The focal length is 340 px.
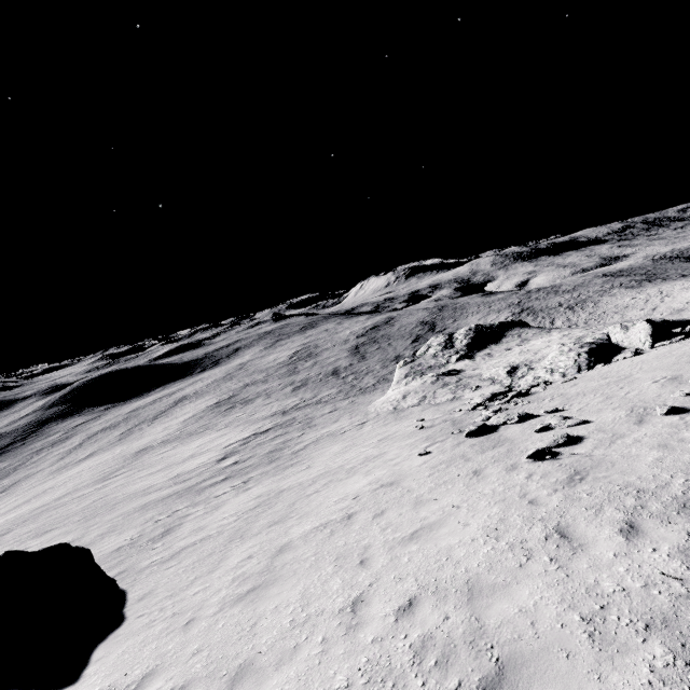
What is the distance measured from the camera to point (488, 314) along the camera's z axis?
2960 inches

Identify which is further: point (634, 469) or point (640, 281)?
point (640, 281)

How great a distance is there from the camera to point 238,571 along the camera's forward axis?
9406mm

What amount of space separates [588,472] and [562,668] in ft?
18.2

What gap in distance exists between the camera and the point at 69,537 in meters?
19.4

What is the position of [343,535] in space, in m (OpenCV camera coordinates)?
(-0.04, 5.26, 9.53)

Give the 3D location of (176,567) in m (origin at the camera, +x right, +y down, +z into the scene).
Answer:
(-5.43, 7.16, 11.10)

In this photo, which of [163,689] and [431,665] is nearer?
[431,665]

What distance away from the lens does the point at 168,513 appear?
1814 centimetres

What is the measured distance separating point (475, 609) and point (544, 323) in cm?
6059

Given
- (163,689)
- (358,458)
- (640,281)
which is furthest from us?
(640,281)

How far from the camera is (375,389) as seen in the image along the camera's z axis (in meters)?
45.4

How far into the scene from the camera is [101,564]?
544 inches

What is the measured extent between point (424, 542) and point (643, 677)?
4382 millimetres

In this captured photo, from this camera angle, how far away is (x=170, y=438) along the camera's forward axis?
1956 inches

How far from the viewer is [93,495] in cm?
2922

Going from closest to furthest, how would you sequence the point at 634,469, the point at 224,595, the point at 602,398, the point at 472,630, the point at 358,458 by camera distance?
the point at 472,630 < the point at 634,469 < the point at 224,595 < the point at 602,398 < the point at 358,458

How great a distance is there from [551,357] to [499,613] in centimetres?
2424

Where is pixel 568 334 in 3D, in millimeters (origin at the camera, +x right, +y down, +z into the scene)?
(21074, -965, 32500)

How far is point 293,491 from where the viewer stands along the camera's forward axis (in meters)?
15.3

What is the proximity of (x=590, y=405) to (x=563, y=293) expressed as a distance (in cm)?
7184

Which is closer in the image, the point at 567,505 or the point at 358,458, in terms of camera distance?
the point at 567,505

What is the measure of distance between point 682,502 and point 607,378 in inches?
513
